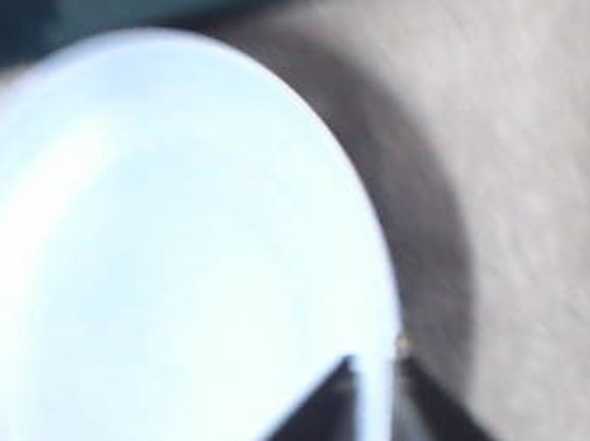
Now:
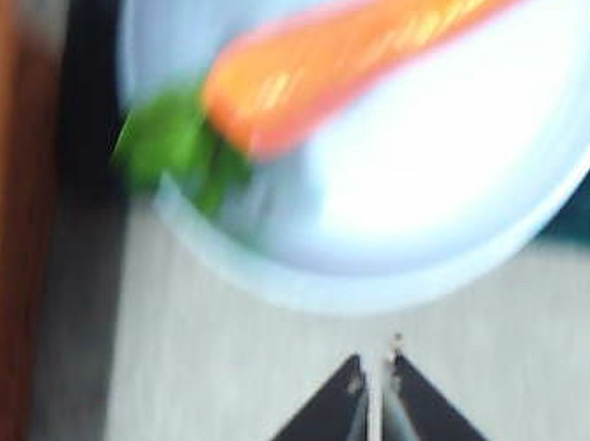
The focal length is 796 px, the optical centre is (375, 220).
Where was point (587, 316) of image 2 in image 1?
[429, 38]
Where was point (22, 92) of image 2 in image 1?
out of view
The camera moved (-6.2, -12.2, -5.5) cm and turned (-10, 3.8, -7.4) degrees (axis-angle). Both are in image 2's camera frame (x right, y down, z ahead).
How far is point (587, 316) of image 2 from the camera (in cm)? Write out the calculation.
In image 1: (429, 38)
Lens distortion: small
Without the rotation = (429, 38) rotated by (10, -3.8, 7.4) degrees = (411, -109)
Shift in y = -109 - 316 = -425 px
Pixels from centre = -109 - 220 = -329 px
Depth = (focal length × move down - pixels from centre × move ahead) / shift = (796 × (-12.2) - (-329) × (-5.5)) / (-425) = (-9711.2 - 1809.5) / (-425) = -11520.7 / (-425) = 27.1 cm
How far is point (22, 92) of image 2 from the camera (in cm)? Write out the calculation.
In image 1: out of view, so can't triangulate
Estimated depth ≈ 31.0 cm
